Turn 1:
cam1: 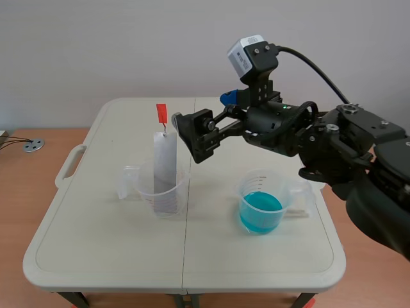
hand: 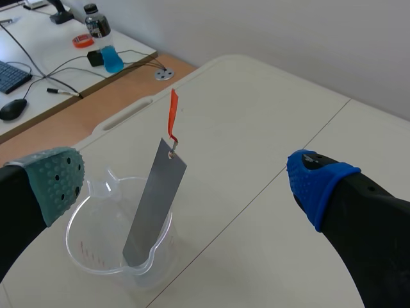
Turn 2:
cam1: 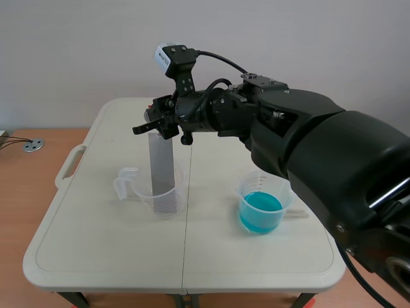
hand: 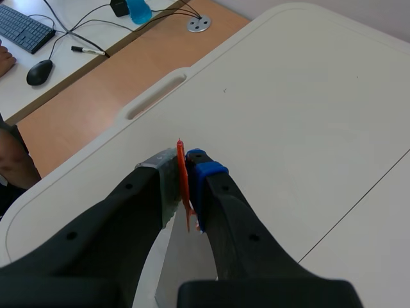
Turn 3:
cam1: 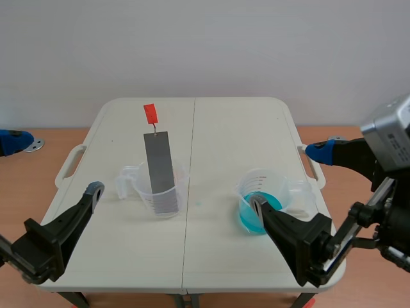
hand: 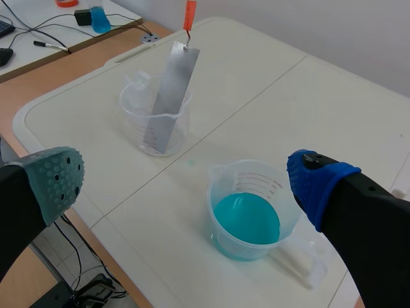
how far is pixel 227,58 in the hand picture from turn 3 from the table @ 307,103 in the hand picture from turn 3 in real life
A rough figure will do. I'd say 19 cm.
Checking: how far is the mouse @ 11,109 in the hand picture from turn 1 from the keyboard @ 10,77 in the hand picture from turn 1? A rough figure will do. That's roughly 24 cm.
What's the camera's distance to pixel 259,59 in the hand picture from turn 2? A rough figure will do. The camera is 34 cm from pixel 259,59 in the hand picture from turn 2.
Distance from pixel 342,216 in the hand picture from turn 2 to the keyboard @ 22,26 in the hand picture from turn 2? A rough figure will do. My estimate is 117 cm.
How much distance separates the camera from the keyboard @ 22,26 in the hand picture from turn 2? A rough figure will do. 91 cm from the camera.
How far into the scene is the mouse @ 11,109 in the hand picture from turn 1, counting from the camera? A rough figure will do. I'd say 80 cm.
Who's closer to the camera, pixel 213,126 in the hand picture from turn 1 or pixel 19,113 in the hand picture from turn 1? That's pixel 213,126 in the hand picture from turn 1.
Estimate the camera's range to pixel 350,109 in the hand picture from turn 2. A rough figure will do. I'd say 28 cm.
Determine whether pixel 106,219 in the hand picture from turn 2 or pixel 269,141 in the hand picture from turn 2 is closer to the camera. Pixel 106,219 in the hand picture from turn 2, by the look of it.
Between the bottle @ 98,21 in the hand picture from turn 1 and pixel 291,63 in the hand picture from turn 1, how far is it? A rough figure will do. approx 62 cm
